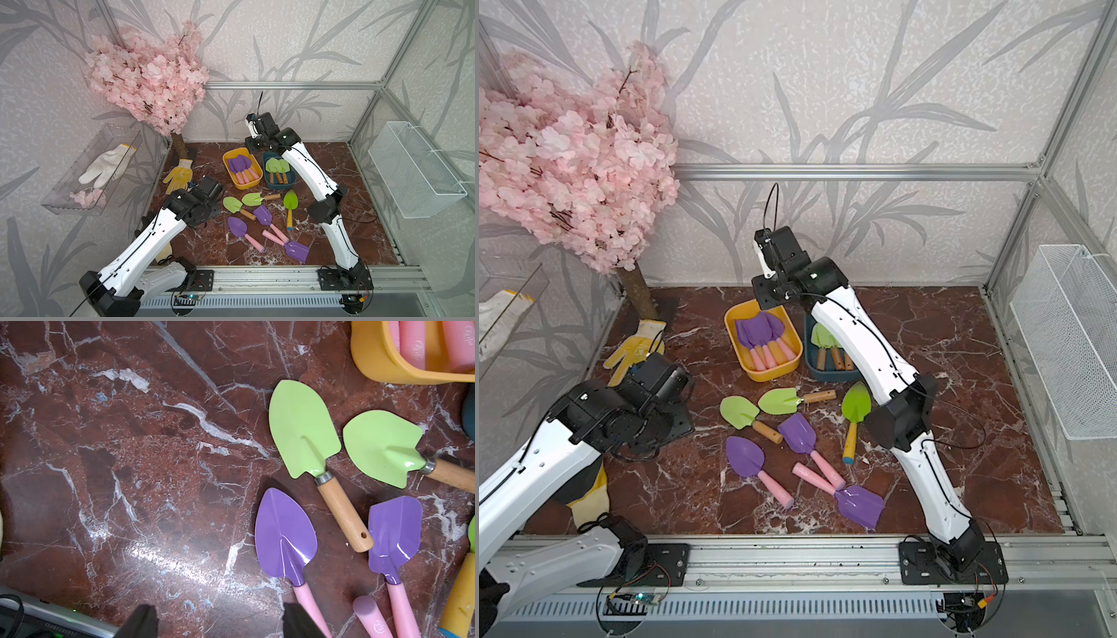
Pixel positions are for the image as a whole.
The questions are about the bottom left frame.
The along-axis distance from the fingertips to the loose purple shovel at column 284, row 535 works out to 16.0 cm.
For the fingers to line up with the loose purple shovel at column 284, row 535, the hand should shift 7.4 cm to the right.
